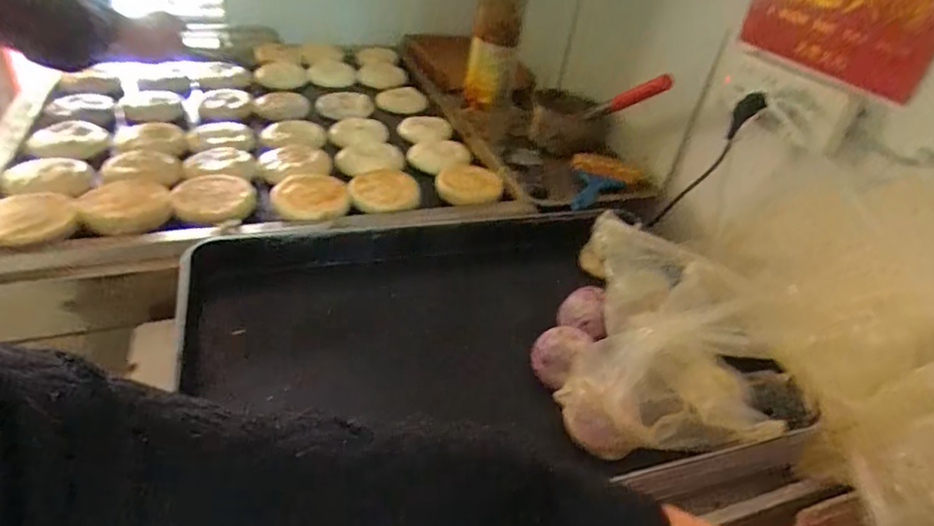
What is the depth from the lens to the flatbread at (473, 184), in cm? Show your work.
Edge pixels: (434, 184), (504, 184)
Actual span across the line of sight ≈ 10.5 cm
Span in the image = 504 - 434 = 70 px
Focal length ≈ 560 px
Depth = focal length * actual span / span in the image = 560 * 10.5 / 70 = 84.0 cm
